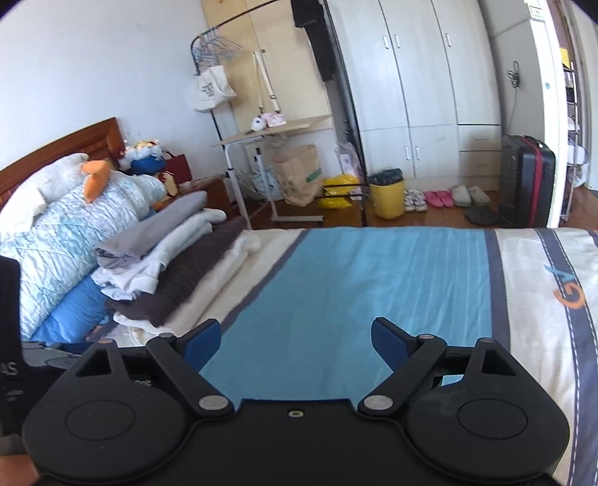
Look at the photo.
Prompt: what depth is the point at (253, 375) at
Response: Estimated at 428 mm.

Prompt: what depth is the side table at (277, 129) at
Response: Estimated at 1328 mm.

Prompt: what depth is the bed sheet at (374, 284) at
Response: Estimated at 544 mm.

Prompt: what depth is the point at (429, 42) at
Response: Estimated at 1257 mm.

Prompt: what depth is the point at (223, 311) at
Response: Estimated at 592 mm.

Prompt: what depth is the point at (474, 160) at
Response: Estimated at 1615 mm.

